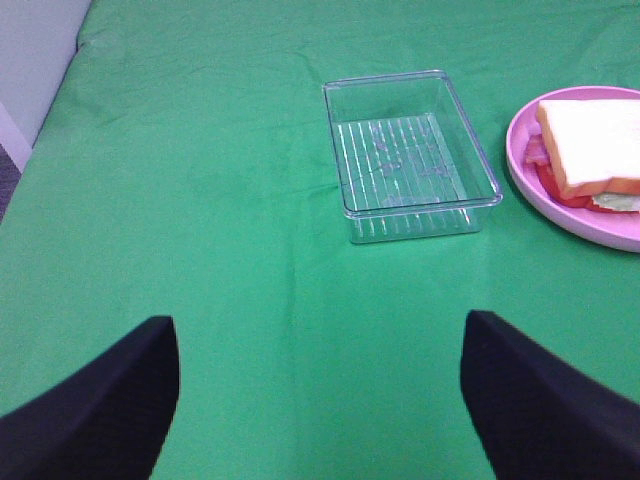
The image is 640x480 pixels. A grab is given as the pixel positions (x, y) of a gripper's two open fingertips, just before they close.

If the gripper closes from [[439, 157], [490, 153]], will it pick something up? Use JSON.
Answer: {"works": true}

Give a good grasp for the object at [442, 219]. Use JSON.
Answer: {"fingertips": [[431, 141], [494, 155]]}

